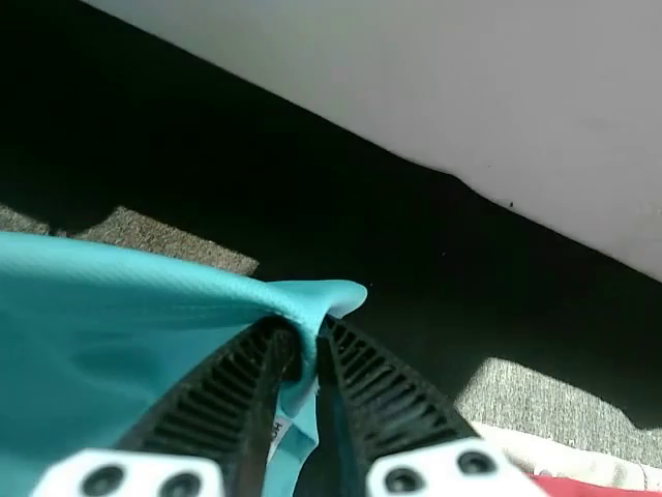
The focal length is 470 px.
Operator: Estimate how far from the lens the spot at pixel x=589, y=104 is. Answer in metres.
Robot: 0.272
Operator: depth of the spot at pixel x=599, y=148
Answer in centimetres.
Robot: 29.2
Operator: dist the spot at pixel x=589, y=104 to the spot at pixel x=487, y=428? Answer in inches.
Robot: 7.5
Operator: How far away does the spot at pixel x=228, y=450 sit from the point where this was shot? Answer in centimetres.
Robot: 8.1
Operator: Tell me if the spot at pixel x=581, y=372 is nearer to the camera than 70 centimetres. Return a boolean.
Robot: true
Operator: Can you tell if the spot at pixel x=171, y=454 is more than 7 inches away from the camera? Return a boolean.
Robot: false
